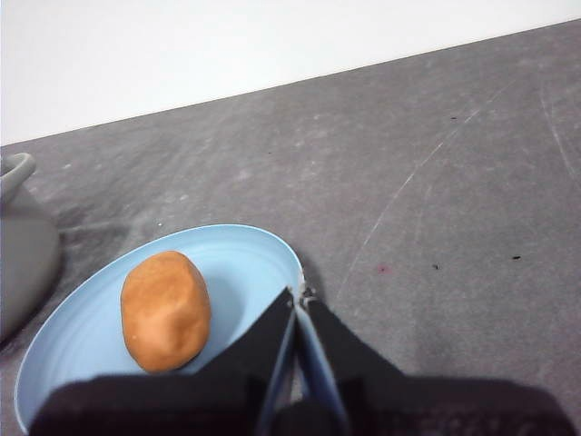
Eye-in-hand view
How far off is the surface at 141,227 from whoever took this picture, in inches? Number only. Answer: 17.4
Tell me by how much the surface at 402,213 is farther from the camera than the surface at 482,285. Give it in inches. Number only. Answer: 3.3
At what distance from the camera does the surface at 335,292 appear, in inches? Number only. Answer: 11.6
What's the distance from my viewpoint to the surface at 445,271, in inches? Number only. Answer: 11.2
